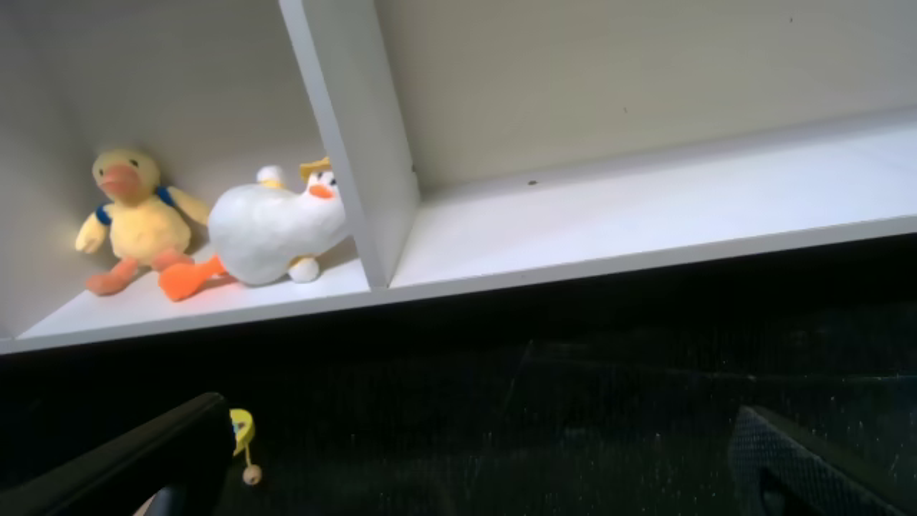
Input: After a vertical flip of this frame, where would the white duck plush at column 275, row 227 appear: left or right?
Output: left
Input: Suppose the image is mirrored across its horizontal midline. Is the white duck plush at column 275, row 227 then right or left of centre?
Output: left
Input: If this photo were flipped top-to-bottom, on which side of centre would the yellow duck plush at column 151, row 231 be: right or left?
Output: left
